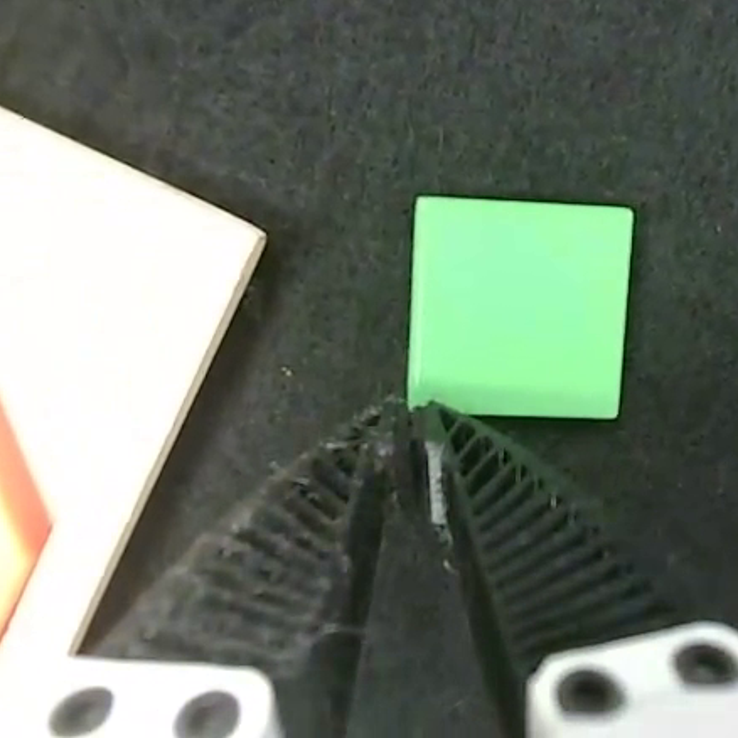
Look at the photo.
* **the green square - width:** 1.4 inches
